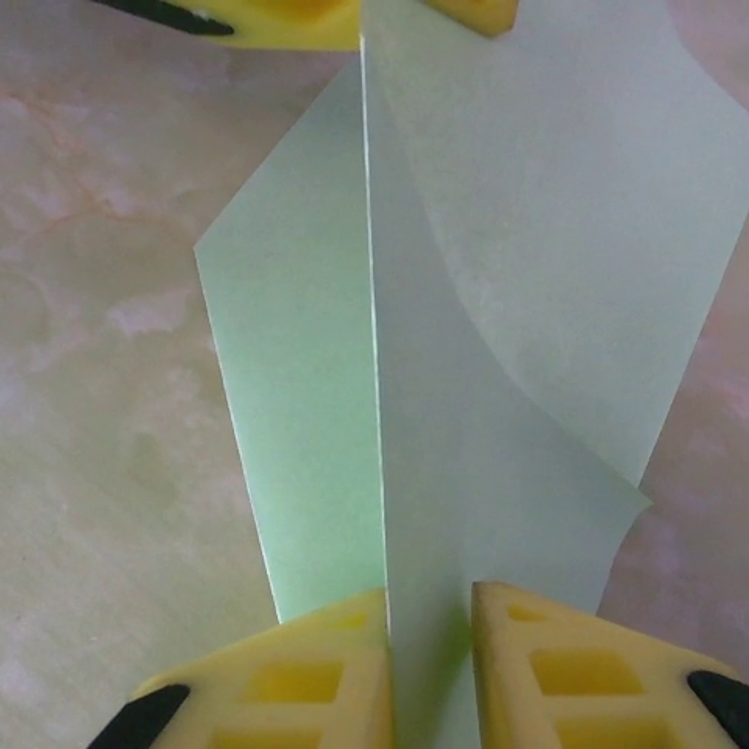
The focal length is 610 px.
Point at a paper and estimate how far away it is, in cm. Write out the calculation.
Pixel: (284, 256)
Edges: (215, 346), (371, 338)
Size in the image = sqrt((371 - 215)^2 + (346 - 338)^2) = 156 px
True size ≈ 2.9 cm
Depth = focal length * true size / size in the image = 610 * 2.9 / 156 = 11.3 cm
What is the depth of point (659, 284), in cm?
13.2
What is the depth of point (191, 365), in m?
0.110
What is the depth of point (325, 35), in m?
0.080
